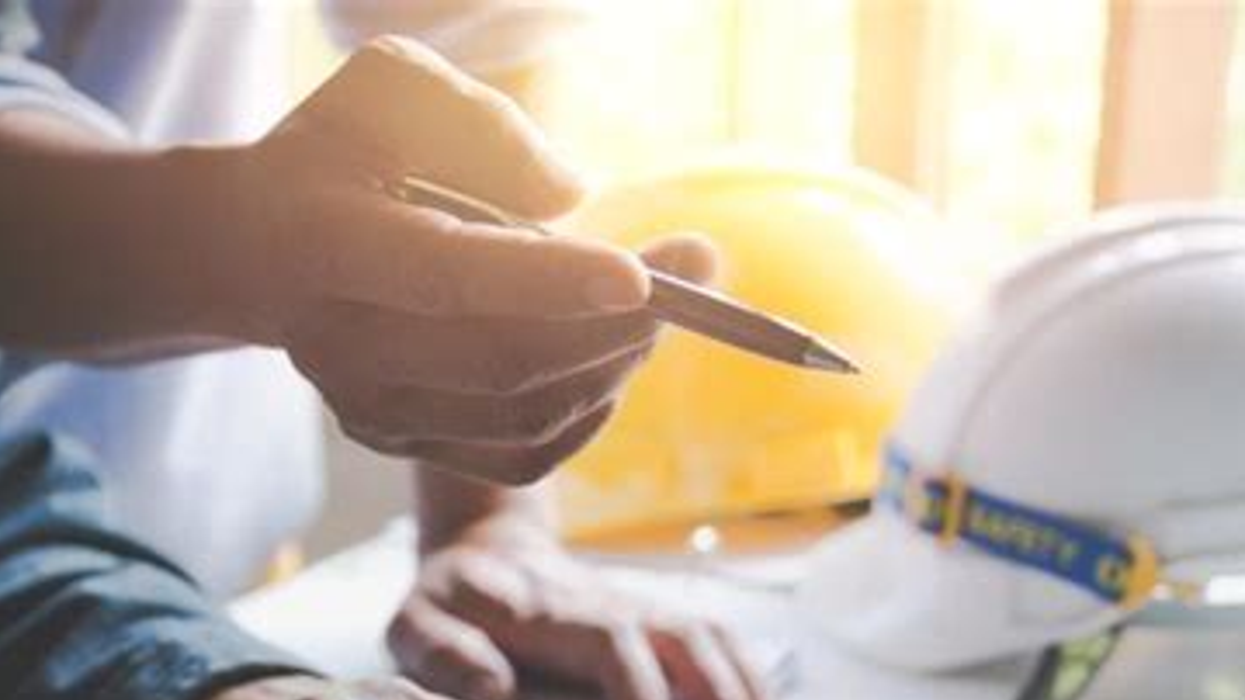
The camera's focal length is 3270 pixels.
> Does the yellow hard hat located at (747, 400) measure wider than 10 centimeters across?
yes
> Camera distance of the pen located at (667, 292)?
approx. 88.0 centimeters
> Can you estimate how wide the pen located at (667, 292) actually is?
approx. 1.1 centimeters
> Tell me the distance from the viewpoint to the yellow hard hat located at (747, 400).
approx. 137.3 centimeters
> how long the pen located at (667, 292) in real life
approx. 13.4 centimeters
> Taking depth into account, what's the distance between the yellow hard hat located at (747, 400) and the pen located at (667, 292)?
approx. 49.7 centimeters
